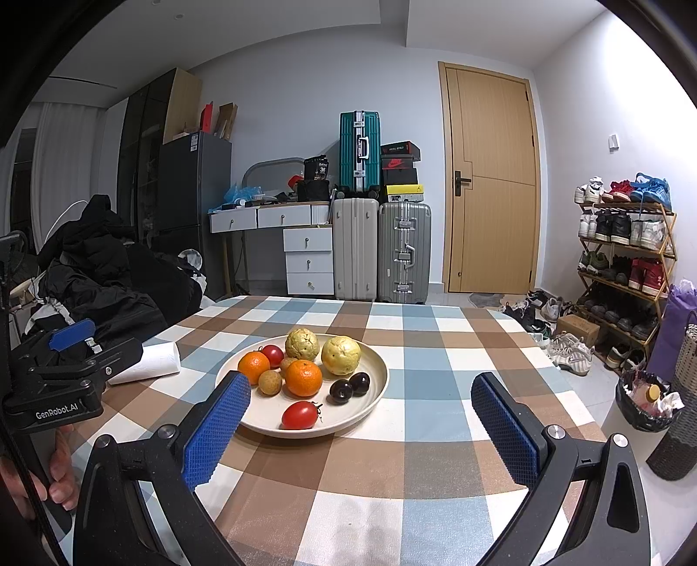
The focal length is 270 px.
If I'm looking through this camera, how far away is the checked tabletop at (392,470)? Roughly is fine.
20 centimeters
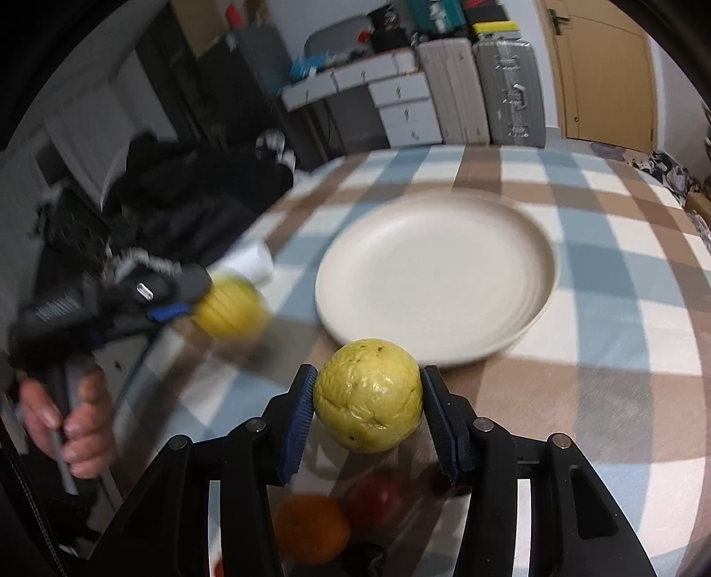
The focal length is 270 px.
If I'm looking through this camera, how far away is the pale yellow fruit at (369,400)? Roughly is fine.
10 centimeters
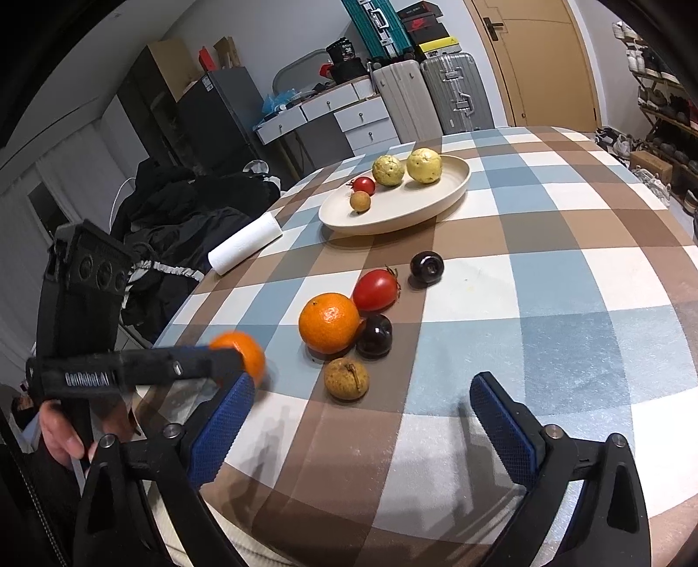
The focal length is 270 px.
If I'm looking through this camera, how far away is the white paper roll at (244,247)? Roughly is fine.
40 centimeters
